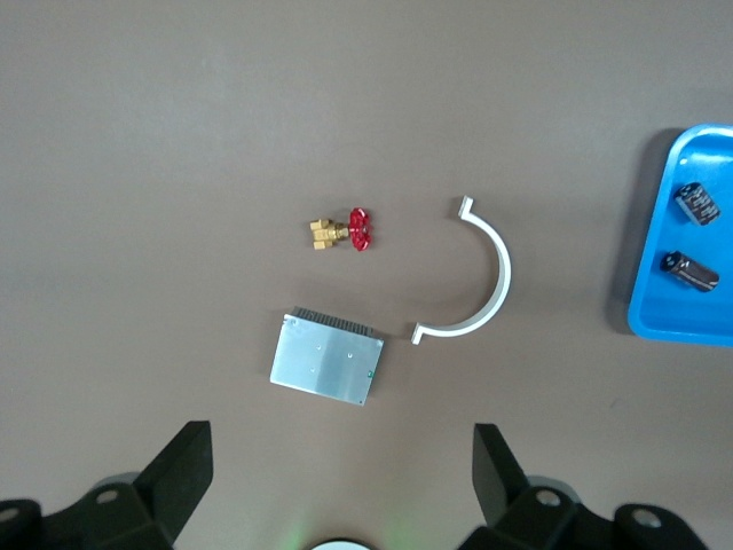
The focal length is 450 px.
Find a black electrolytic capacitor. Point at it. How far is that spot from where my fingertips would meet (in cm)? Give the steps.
Where the fingertips would meet: pixel (342, 447), depth ≈ 16.4 cm
Black electrolytic capacitor: pixel (693, 199), depth ≈ 52.6 cm
Ahead = object depth - fingertip depth = 52.6 - 16.4 = 36.2 cm
Right of the fingertips ≈ 39.7 cm
Down from the fingertips ≈ -15.8 cm
Distance = √(ahead² + right² + down²) = √(36.2² + 39.7² + (-15.8)²) = 56.0 cm
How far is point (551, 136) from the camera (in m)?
0.533
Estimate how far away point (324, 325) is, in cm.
56.2
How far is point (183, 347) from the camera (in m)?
0.614
